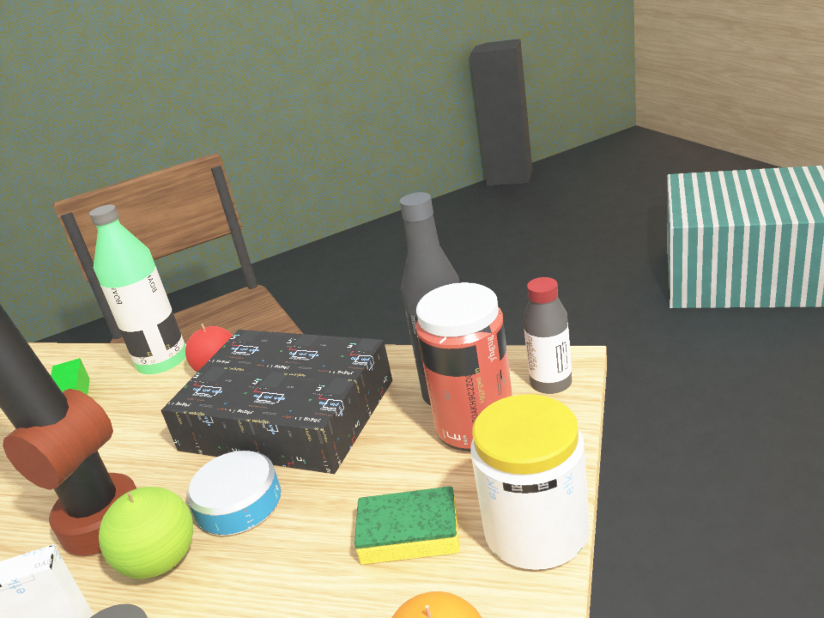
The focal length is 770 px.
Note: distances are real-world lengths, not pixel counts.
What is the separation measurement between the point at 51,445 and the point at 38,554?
0.310 feet

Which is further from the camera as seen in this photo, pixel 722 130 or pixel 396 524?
pixel 722 130

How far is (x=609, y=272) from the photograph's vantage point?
111.61 inches

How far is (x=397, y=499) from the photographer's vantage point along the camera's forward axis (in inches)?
26.99

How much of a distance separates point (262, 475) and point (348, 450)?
0.327 ft

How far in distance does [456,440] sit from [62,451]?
357 millimetres

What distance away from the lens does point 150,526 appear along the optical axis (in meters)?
0.655

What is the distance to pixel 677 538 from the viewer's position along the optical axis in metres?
1.762

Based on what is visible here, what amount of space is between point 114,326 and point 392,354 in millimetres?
1333

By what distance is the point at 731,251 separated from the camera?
7.899 ft

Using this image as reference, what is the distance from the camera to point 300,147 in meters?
3.308

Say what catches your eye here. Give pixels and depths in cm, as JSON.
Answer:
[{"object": "bottle", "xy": [547, 338], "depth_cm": 78.4}, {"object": "can", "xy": [233, 493], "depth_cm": 71.6}]

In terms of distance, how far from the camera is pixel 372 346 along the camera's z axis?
85.0 centimetres

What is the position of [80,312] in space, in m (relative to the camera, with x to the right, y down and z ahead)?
(-1.356, 0.016, 3.156)

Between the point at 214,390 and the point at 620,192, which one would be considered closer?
the point at 214,390

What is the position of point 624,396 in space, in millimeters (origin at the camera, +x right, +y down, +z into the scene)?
(611, 251, 2222)

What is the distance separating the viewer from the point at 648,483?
75.59 inches

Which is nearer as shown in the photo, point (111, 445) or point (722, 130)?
point (111, 445)
